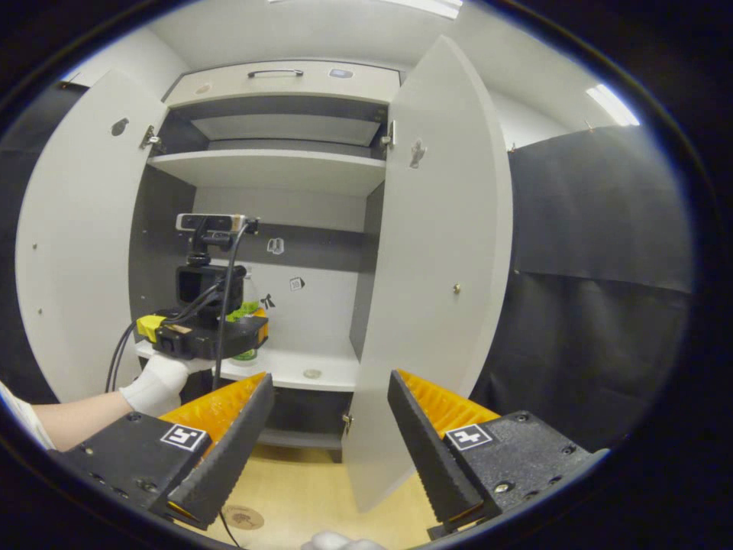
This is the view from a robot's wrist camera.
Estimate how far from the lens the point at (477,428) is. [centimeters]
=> Approx. 7 centimeters
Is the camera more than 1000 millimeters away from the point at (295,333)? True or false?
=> False
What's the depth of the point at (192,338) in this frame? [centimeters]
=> Approx. 20 centimeters
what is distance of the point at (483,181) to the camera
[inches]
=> Approx. 6 inches
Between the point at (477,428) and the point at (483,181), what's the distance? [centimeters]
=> Approx. 16 centimeters
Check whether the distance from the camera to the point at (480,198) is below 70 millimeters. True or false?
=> False
